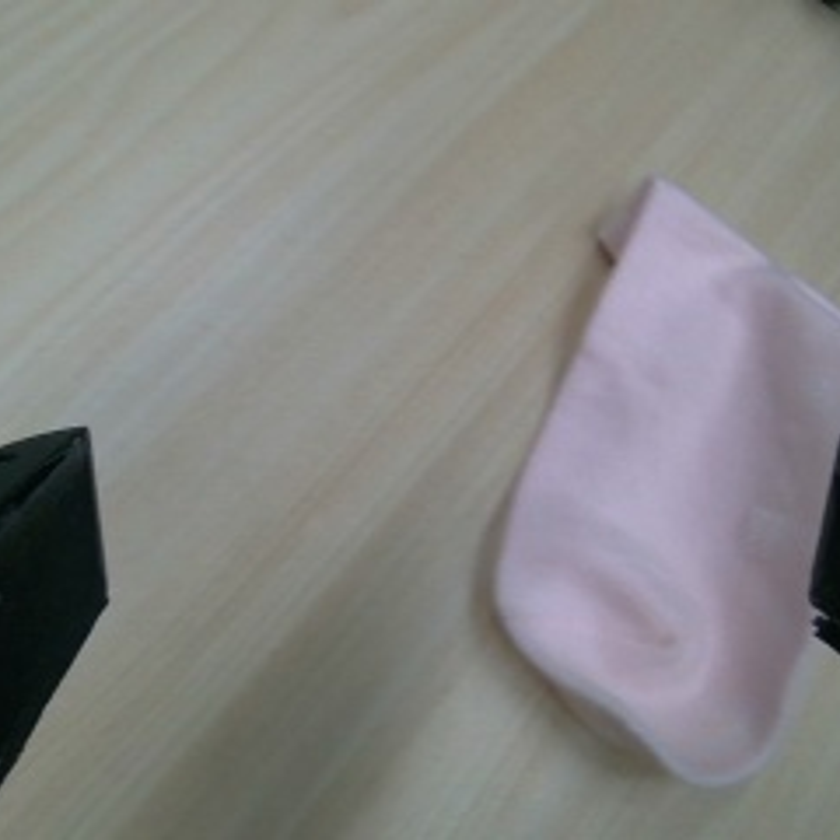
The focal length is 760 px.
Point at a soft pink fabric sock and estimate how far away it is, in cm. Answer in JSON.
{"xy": [726, 372], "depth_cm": 20.1}
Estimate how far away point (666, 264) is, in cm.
20.0
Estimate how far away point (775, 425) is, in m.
0.197
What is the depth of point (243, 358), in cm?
18.8
